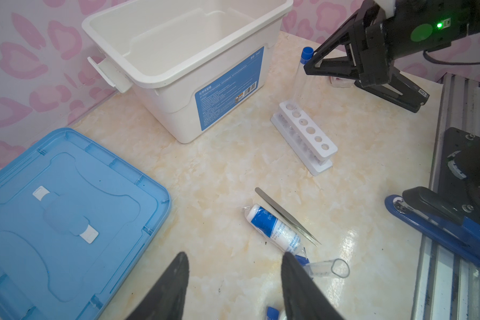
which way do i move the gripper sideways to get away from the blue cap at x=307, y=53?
left

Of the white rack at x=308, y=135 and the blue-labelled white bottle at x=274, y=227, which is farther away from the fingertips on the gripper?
white rack

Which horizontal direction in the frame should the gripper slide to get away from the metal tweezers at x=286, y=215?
left

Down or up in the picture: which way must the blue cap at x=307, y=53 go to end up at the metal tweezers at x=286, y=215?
down

